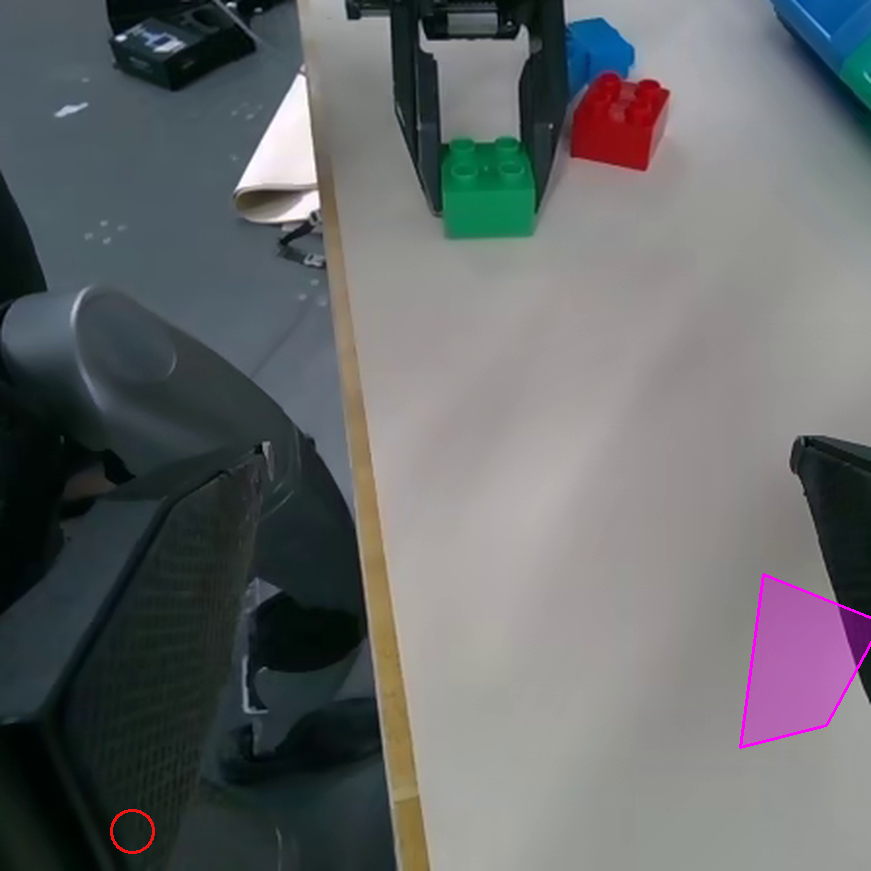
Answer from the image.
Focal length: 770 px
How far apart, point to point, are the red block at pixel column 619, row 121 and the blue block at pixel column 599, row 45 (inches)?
roughly 2.6 inches
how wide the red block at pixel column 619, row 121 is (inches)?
It's about 1.3 inches across.
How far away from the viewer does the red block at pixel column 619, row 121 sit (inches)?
Somewhere near 11.3 inches.
